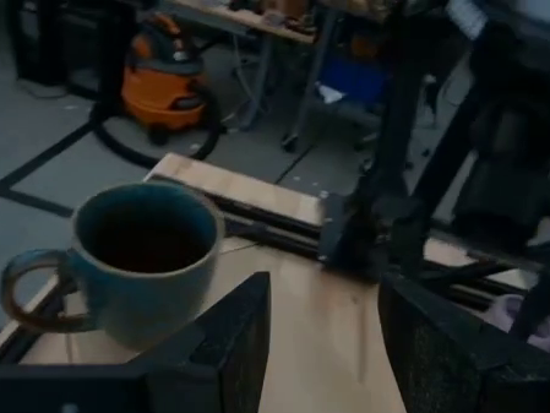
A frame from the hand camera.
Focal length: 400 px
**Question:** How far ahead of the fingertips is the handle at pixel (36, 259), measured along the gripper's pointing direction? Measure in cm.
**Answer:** For the fingertips to be even with the handle at pixel (36, 259), the arm must advance 12.1 centimetres.

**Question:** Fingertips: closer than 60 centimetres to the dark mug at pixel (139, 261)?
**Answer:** Yes

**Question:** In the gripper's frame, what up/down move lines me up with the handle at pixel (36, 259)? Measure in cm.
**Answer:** The gripper's vertical error to the handle at pixel (36, 259), expressed in its own frame, is 4.6 centimetres down.

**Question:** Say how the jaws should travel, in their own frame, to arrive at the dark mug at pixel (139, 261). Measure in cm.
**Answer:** The hand-frame displacement from the fingertips to the dark mug at pixel (139, 261) is 13.9 centimetres to the left, 8.4 centimetres down and 19.8 centimetres forward.

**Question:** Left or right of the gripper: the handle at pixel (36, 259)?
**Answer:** From the hand's current position, the handle at pixel (36, 259) is to the left.

